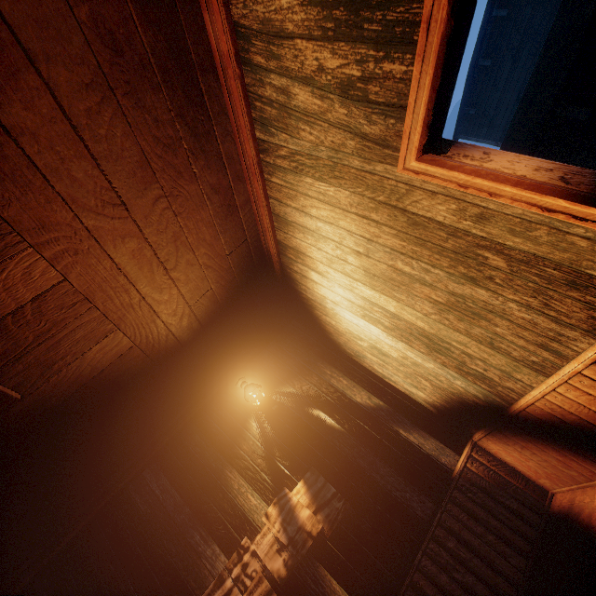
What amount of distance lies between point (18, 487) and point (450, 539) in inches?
165

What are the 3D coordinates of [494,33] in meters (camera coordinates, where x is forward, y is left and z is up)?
(11.43, -7.55, 10.13)

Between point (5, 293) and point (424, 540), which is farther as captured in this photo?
point (424, 540)

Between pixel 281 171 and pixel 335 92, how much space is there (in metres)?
0.94

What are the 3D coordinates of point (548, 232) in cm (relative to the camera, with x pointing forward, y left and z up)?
(164, -138, 36)

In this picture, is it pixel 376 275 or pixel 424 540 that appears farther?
pixel 424 540

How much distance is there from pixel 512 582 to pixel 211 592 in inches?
114

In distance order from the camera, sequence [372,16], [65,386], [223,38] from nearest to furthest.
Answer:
[372,16] < [223,38] < [65,386]

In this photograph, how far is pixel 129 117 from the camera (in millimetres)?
2061

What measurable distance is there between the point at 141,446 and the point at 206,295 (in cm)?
217

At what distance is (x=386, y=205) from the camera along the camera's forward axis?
224 cm

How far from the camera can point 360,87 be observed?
180 cm

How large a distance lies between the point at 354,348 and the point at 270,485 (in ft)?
6.50

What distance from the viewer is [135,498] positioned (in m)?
3.57

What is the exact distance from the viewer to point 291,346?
464 centimetres

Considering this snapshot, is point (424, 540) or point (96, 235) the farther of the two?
point (424, 540)

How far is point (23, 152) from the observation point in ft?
5.71

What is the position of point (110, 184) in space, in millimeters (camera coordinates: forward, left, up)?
(2160, 1360, 820)

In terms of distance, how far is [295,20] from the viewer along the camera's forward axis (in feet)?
5.91

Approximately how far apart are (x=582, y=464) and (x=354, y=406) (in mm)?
2214

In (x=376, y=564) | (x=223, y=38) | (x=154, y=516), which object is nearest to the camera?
(x=223, y=38)

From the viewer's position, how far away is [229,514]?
3381 mm

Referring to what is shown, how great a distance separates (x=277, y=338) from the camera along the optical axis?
15.6 feet
